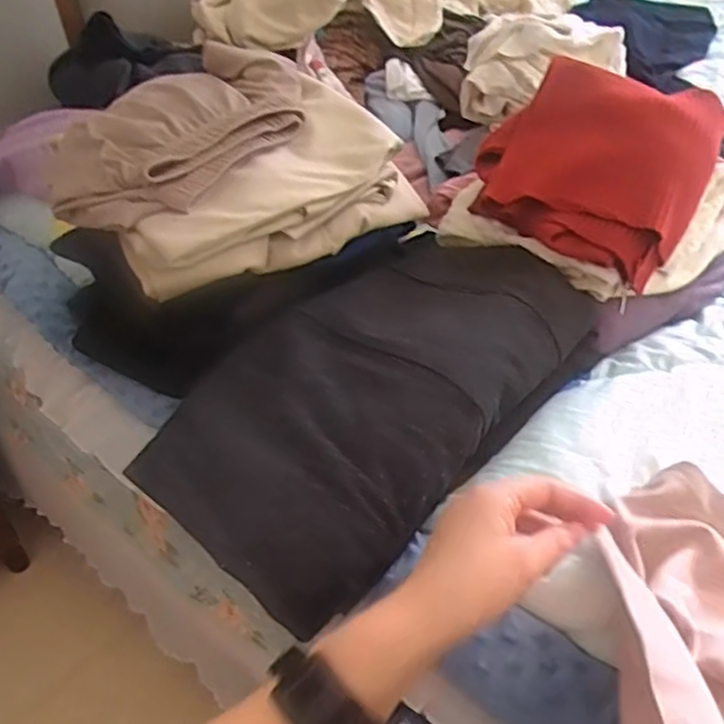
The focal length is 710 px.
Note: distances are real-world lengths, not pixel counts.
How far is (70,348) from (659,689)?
2.053 ft

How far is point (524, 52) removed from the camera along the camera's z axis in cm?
95.2

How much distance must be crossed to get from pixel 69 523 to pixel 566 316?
30.62 inches

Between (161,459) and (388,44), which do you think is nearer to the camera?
(161,459)

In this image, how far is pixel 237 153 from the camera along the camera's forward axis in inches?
22.91

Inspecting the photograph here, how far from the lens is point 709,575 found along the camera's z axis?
0.462 meters

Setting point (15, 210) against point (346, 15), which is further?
point (346, 15)

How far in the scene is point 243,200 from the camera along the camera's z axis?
56.7cm

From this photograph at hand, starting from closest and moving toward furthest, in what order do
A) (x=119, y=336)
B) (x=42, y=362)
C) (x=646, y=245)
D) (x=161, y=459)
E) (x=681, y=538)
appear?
(x=681, y=538)
(x=161, y=459)
(x=646, y=245)
(x=119, y=336)
(x=42, y=362)

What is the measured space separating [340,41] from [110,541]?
773mm

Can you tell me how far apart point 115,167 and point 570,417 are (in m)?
0.416

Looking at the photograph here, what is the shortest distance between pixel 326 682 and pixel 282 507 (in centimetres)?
14.7

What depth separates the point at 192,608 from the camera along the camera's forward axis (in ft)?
2.524

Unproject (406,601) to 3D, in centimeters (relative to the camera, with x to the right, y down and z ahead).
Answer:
(2.4, 13.0, 38.5)

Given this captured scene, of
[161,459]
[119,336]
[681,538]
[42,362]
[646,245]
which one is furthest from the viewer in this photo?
[42,362]

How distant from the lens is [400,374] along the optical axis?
54.6cm

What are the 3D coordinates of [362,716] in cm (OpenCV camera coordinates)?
(0.0, 18.6, 37.2)

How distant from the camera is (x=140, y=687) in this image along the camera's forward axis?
43.04 inches

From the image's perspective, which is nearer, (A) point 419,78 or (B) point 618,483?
(B) point 618,483

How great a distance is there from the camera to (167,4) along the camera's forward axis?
104.0cm

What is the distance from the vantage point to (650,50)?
1267mm

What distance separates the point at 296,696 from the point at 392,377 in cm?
24.9

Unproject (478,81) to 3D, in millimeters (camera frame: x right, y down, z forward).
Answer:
(160, -384, 969)
